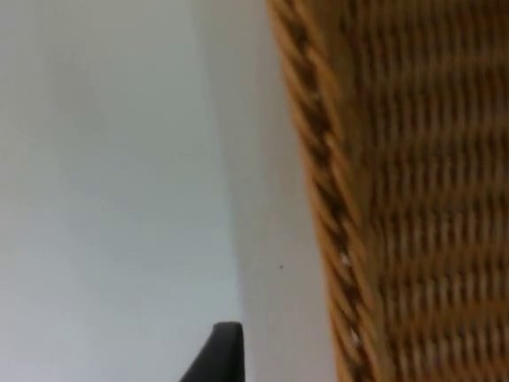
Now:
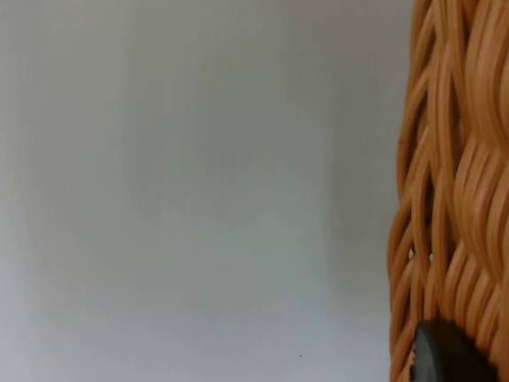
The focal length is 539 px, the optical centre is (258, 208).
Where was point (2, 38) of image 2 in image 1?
out of view
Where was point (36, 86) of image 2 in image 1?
out of view
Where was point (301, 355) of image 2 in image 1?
out of view
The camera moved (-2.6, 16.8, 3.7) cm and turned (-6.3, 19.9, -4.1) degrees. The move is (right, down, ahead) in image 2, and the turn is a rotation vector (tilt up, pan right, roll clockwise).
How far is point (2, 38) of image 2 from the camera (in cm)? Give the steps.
In image 1: out of view, so can't triangulate
Depth by eye ≈ 18.7 cm
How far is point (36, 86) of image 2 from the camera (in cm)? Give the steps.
In image 1: out of view, so can't triangulate
Depth by eye ≈ 19.5 cm
